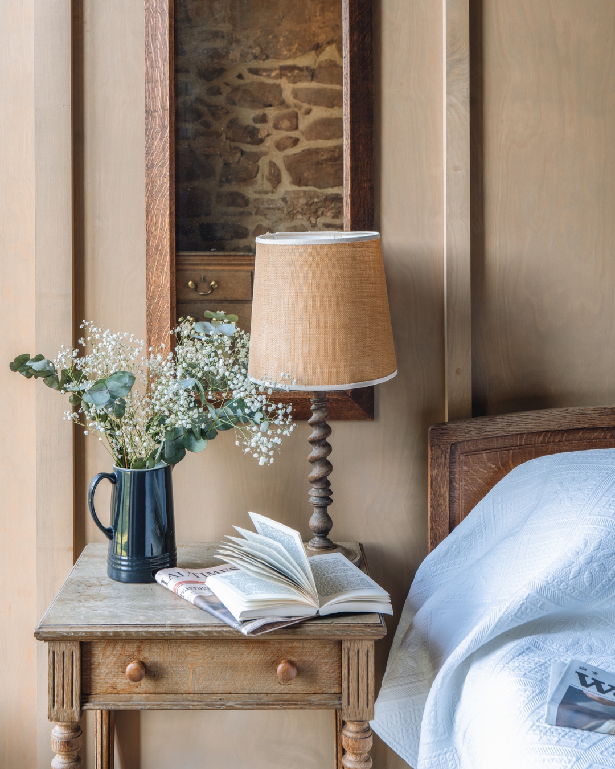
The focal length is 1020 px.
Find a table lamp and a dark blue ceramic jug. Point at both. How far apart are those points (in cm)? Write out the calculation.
Table lamp: pixel (321, 334), depth: about 150.2 cm
Dark blue ceramic jug: pixel (138, 522), depth: about 155.6 cm
Difference across the image: about 40.0 cm
Depth difference = 155.6 - 150.2 = 5.4 cm
Total distance = sqrt(difference across the image^2 + depth difference^2) = sqrt(40.0^2 + 5.4^2) = 40.4 cm
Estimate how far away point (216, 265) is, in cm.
174.1
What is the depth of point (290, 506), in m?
1.81
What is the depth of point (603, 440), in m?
1.72
